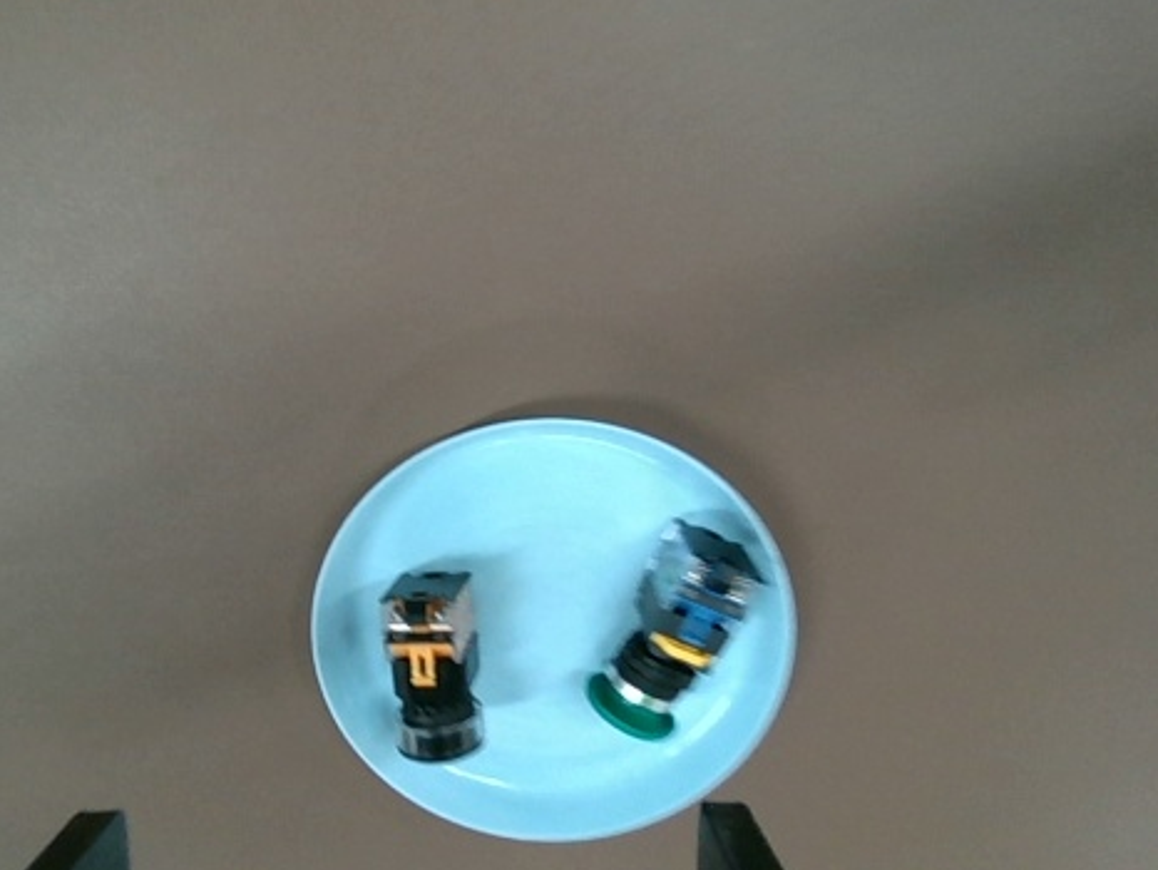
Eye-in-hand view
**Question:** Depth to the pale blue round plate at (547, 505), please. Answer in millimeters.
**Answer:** It's 372 millimeters away.

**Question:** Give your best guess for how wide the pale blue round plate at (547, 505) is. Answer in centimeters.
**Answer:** About 18.6 centimeters, judging by the image.

